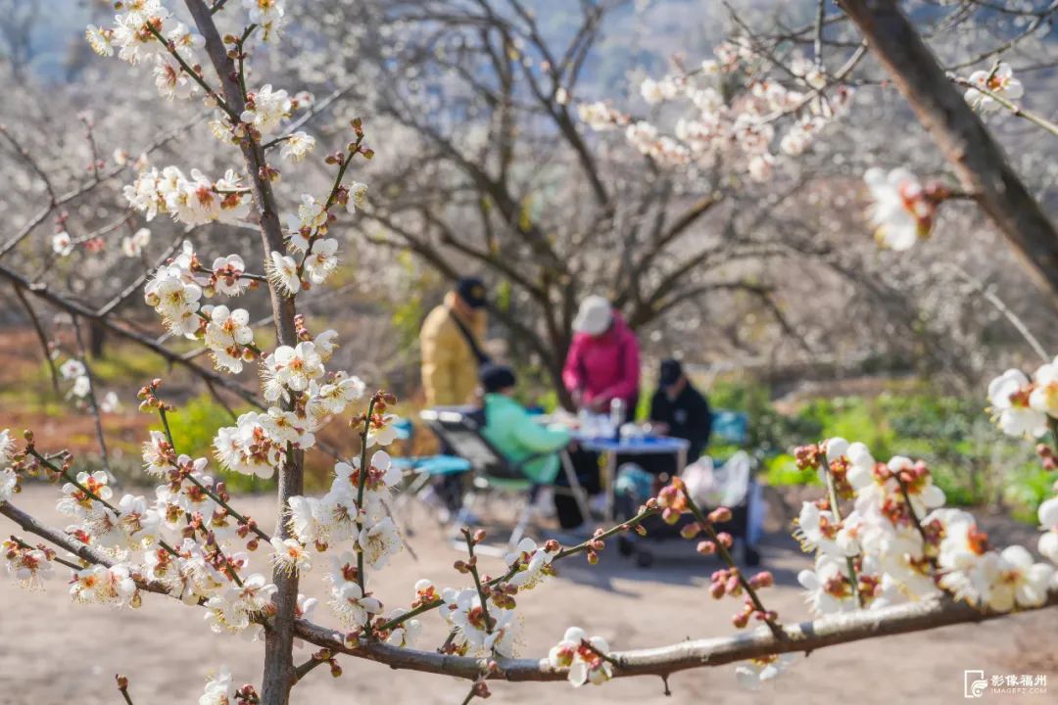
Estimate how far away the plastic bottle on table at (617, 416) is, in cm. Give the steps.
Edges: (618, 397), (615, 439)
True span ~ 26.7 cm
Span in pixels = sqrt((618 - 615)**2 + (439 - 397)**2) = 42 px
Focal length ~ 1020 px
Depth = focal length * true span / span in pixels = 1020 * 26.7 / 42 = 648.4 cm
